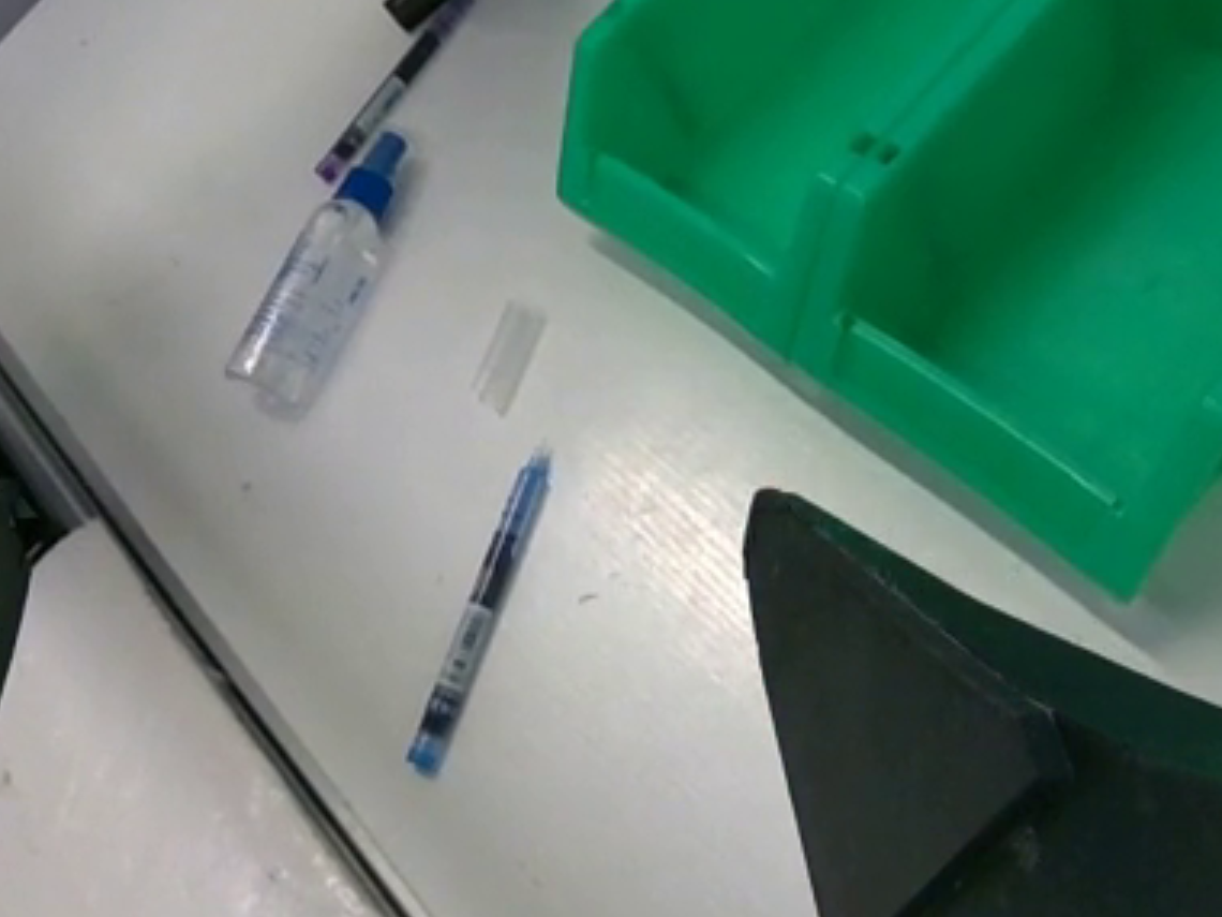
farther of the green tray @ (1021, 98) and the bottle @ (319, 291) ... bottle
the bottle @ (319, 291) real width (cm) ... 3.7
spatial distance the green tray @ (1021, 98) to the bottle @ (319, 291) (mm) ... 280
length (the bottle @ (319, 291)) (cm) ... 12.9
